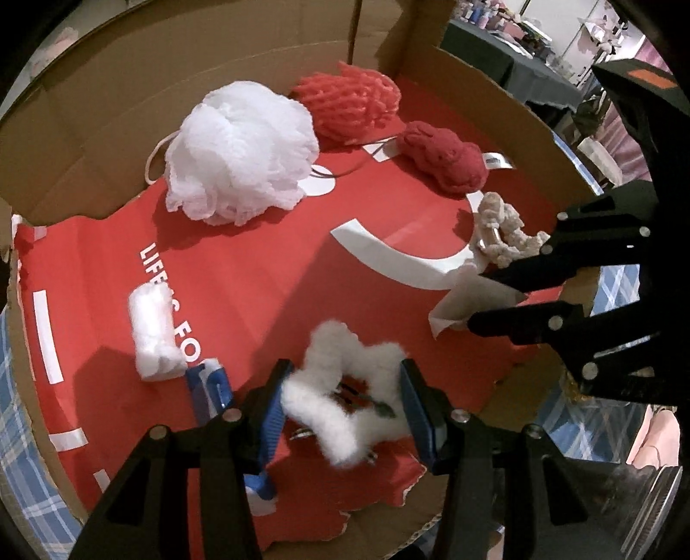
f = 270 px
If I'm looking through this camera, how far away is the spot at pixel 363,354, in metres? 0.117 metres from the camera.
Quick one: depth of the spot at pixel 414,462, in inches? The camera is 4.4 inches from the spot at pixel 414,462.
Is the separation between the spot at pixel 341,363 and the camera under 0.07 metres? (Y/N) N
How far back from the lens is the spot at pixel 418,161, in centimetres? Roughly 17.3 centimetres from the viewpoint.
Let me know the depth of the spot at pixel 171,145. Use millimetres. I'd estimate 98 millimetres.
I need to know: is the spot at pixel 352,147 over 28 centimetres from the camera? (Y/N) N
